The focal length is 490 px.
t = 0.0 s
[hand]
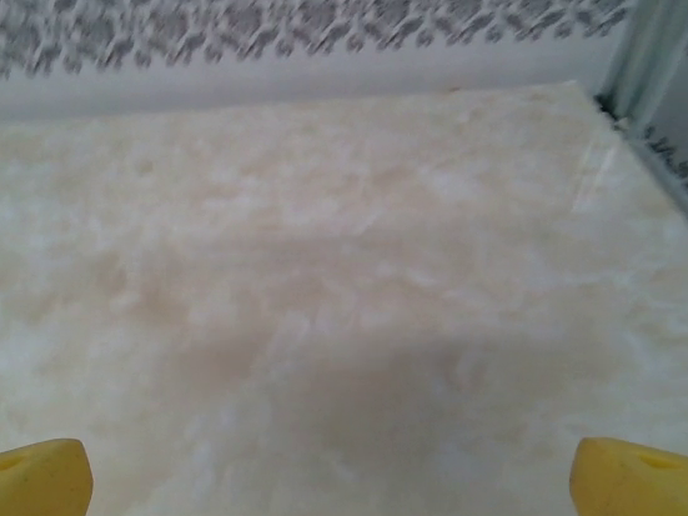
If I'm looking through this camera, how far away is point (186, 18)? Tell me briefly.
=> Depth: 15.4 inches.
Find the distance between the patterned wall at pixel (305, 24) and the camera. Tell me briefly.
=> Roughly 15.9 inches.
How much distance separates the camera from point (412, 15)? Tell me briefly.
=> It's roughly 16.0 inches from the lens.
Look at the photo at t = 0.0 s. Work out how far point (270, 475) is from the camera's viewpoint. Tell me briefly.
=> Close to 8.5 inches.
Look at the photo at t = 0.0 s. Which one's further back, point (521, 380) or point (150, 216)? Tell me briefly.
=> Looks like point (150, 216).
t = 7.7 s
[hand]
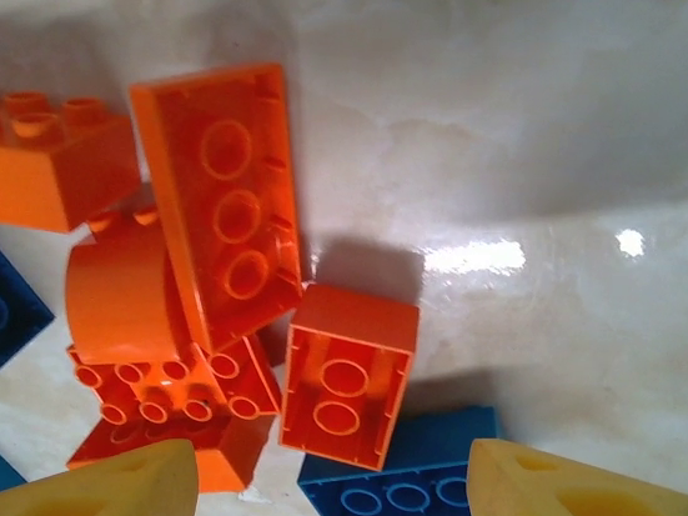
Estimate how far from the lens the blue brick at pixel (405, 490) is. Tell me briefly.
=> Its depth is about 6.0 inches.
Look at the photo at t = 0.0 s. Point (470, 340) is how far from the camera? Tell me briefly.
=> 10.4 inches from the camera.
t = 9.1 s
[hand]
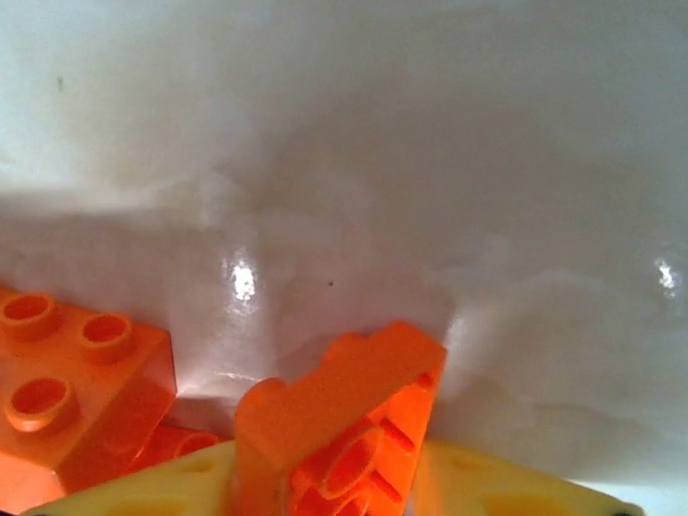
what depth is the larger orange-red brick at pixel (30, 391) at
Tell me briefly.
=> 2.8 inches from the camera.
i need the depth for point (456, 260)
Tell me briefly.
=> The camera is 2.8 inches from point (456, 260).
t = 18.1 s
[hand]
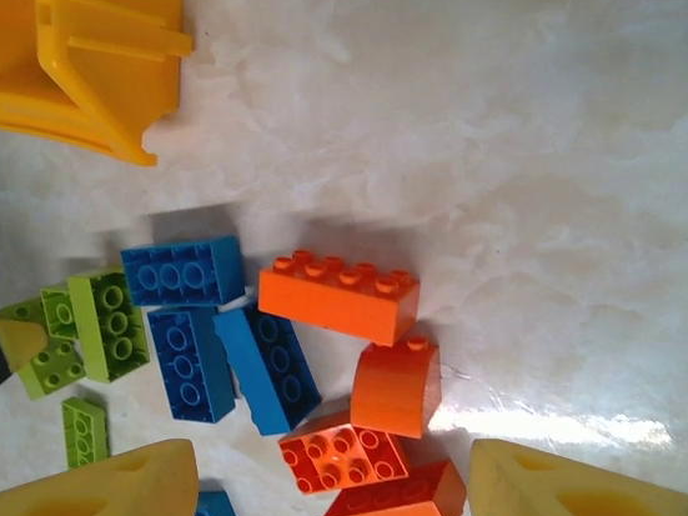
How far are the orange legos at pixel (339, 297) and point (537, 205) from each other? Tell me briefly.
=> I get 3.3 inches.
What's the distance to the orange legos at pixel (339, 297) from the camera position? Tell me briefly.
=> Close to 7.8 inches.
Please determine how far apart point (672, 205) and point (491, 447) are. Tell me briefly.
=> Close to 5.3 inches.
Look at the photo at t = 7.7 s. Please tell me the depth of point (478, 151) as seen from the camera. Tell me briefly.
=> Depth: 4.6 inches.
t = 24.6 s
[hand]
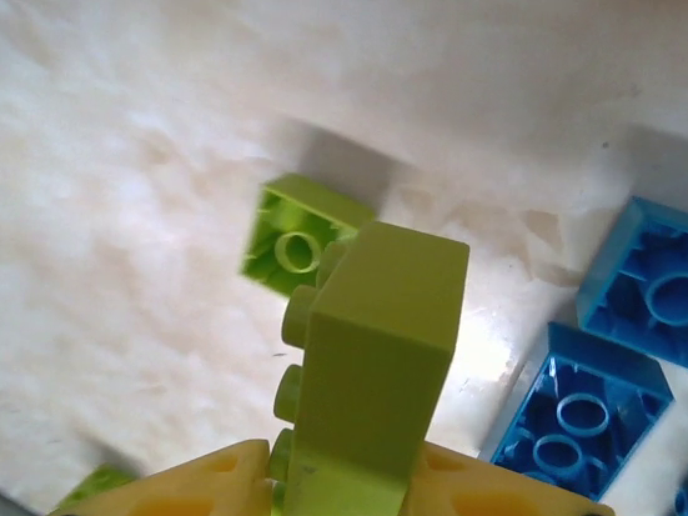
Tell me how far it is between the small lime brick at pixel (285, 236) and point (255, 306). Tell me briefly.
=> They're about 2.0 inches apart.
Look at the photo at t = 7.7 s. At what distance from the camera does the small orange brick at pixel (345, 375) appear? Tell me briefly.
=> I'd say 5.1 inches.
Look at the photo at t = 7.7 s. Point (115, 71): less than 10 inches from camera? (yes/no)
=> yes
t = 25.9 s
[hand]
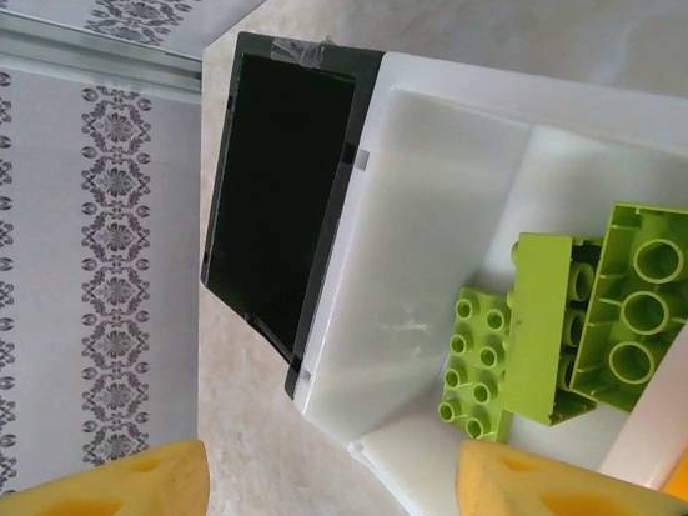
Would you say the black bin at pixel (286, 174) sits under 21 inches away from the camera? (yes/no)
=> yes
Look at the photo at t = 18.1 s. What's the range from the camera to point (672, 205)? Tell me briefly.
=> 6.8 inches or so.
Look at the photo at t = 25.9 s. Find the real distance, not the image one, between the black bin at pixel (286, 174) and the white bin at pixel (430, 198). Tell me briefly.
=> Around 4.0 inches, point to point.
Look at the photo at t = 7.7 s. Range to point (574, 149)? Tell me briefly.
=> About 4.4 inches.
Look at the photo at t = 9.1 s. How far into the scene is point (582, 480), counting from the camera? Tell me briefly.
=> It's about 3.5 inches away.
